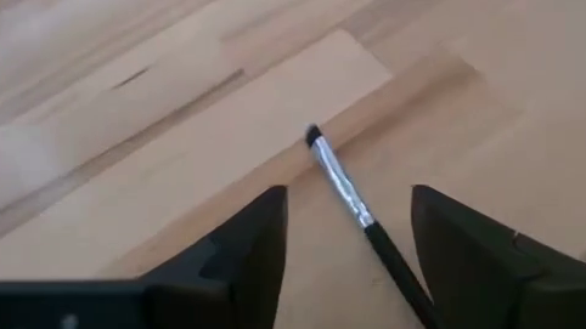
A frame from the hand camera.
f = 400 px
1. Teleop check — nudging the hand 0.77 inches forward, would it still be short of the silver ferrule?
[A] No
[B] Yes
B
